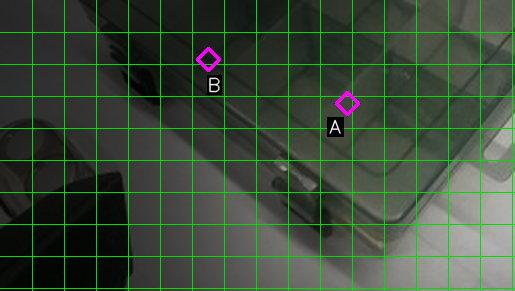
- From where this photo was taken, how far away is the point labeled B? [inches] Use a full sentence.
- The point labeled B sits 7.8 inches from the camera.
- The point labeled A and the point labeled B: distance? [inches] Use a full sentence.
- The point labeled A and the point labeled B are 2.5 inches apart.
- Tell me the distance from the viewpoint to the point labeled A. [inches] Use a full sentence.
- The point labeled A sits 7.3 inches from the camera.
